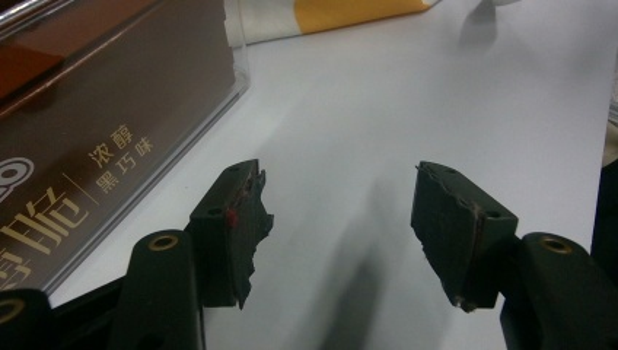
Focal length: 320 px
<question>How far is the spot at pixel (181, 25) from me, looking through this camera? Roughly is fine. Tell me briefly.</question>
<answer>About 11 centimetres.</answer>
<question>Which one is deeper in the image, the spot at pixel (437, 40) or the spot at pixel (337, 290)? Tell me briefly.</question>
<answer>The spot at pixel (437, 40) sits farther back.</answer>
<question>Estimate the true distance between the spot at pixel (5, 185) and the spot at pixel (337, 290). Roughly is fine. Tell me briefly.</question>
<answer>Just about 10 centimetres.</answer>
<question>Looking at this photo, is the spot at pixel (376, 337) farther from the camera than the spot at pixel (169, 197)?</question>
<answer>nope</answer>
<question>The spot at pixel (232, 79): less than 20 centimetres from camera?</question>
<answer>yep</answer>
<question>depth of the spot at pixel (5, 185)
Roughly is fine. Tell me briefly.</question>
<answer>8 centimetres from the camera.</answer>
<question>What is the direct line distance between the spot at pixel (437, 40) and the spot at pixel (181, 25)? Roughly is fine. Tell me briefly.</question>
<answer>I'd say 16 centimetres.</answer>
